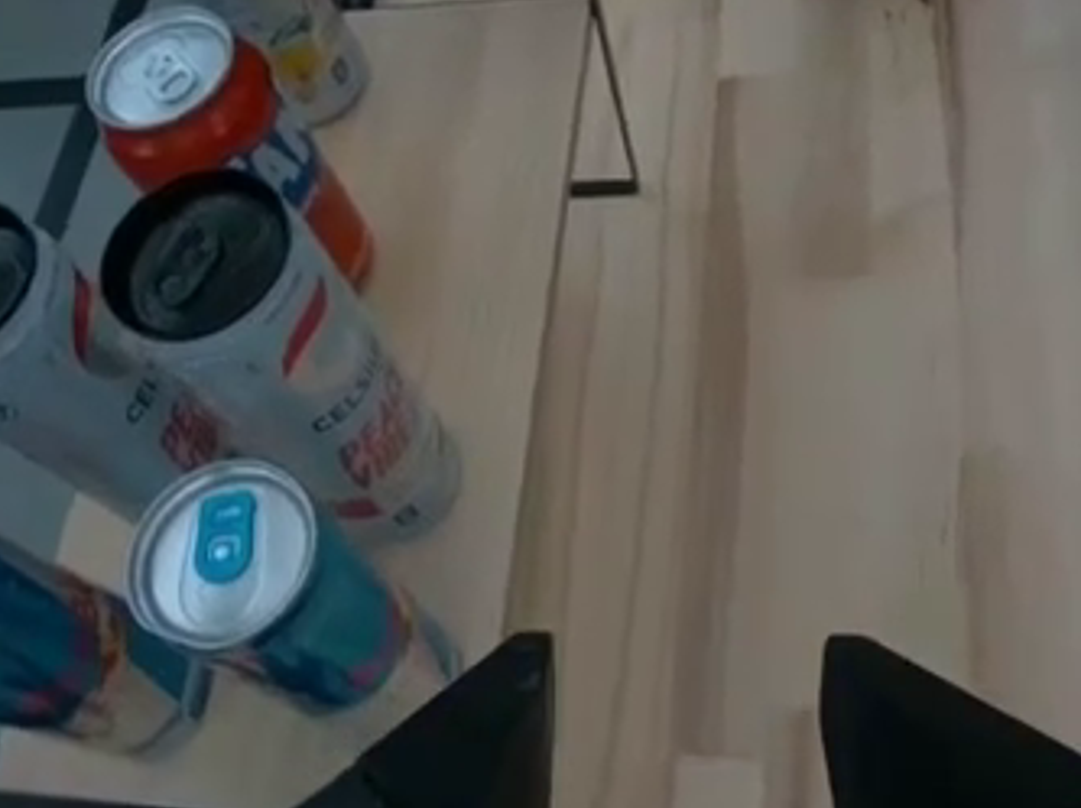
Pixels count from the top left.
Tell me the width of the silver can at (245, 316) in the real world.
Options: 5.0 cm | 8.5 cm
5.0 cm
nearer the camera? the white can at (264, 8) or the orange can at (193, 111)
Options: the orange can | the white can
the orange can
